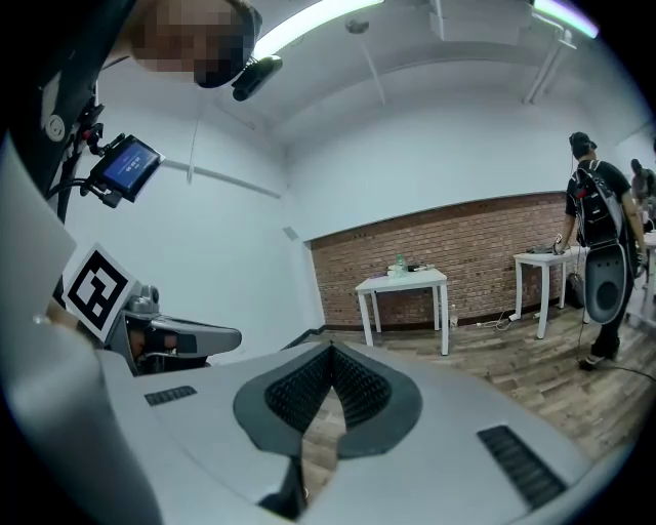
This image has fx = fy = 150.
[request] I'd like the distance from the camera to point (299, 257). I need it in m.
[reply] Approximately 2.1 m
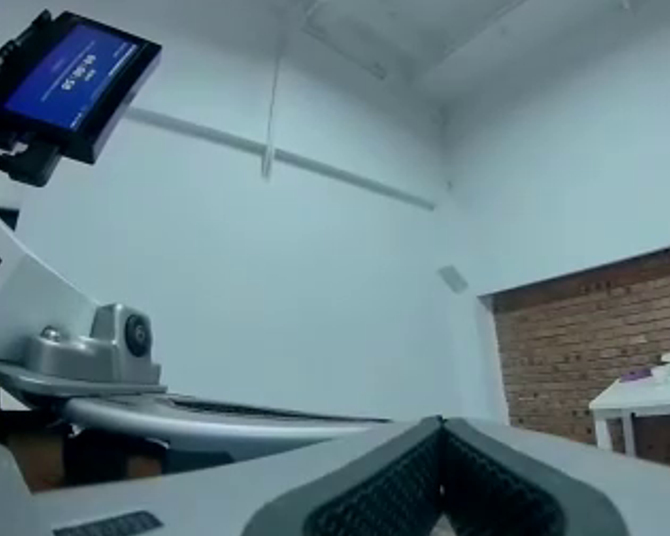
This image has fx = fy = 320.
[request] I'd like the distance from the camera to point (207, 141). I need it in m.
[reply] Approximately 1.5 m
